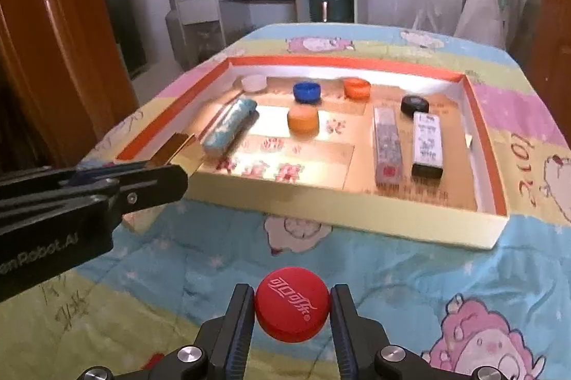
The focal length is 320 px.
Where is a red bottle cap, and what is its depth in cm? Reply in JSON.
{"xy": [292, 309], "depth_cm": 11.5}
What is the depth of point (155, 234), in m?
0.222
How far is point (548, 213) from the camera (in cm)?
19.9
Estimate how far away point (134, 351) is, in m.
0.158
